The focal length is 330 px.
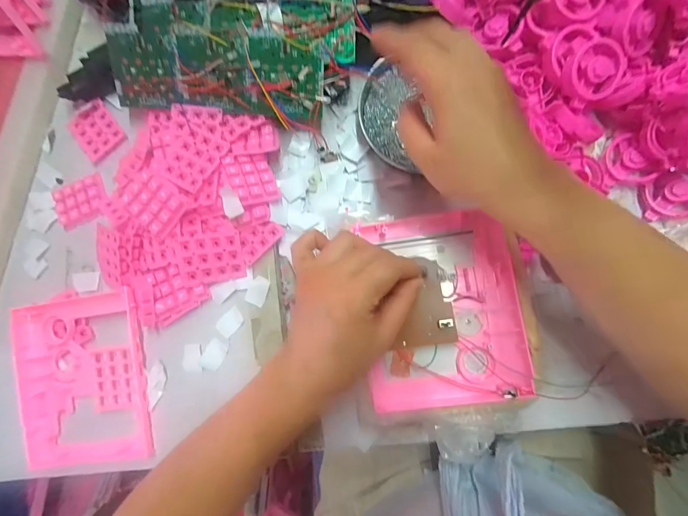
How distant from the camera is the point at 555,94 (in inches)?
12.24

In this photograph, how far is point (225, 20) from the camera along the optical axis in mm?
331

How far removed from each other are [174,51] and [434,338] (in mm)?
366

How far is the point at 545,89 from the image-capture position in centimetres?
31.3

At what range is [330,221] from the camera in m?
0.327

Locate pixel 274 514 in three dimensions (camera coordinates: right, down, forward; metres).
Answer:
(-0.145, 0.534, 0.695)

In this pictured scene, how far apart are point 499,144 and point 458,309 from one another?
0.490ft

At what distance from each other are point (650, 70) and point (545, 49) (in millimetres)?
86

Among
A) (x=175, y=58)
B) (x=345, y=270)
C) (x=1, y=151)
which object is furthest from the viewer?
(x=1, y=151)

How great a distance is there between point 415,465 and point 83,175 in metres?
0.495

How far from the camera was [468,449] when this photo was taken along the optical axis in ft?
0.922

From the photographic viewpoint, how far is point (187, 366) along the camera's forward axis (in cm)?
33.7

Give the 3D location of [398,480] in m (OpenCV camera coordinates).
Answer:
(0.061, 0.247, 0.370)

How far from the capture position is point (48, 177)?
1.256ft

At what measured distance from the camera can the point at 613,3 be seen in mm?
293

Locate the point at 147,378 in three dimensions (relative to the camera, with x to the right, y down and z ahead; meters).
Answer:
(-0.200, 0.123, 0.341)

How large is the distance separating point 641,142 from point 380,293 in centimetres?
28.1

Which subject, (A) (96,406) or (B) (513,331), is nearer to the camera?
(B) (513,331)

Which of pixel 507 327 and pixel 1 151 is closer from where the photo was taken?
pixel 507 327

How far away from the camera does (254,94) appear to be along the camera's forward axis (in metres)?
0.334

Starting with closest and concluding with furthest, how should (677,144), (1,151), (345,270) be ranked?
(345,270), (677,144), (1,151)

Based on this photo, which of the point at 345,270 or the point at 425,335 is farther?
the point at 425,335

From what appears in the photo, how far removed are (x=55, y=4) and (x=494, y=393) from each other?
0.621m
